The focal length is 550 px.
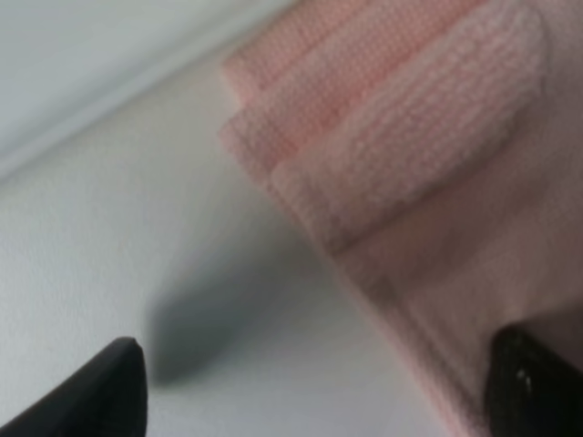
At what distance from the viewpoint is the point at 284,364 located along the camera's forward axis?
0.126m

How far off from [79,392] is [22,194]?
4.6 cm

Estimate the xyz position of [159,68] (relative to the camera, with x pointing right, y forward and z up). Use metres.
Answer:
(-0.027, 0.111, 0.031)

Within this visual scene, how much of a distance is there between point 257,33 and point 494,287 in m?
0.072

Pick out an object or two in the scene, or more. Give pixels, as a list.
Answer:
- folded pink layers [410, 137]

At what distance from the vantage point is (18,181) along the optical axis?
11.6 cm

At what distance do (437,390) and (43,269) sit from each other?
0.296 feet

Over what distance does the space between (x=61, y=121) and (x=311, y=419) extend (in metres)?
0.085

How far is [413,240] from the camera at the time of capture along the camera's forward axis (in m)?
0.116

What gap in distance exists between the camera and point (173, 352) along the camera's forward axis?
12.6 cm

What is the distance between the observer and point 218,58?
0.363 feet

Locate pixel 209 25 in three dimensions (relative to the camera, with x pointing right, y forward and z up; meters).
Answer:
(-0.017, 0.109, 0.039)

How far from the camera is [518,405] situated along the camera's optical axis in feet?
0.356

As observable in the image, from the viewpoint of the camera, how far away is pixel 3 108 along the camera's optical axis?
0.113 metres

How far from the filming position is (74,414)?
0.089 m
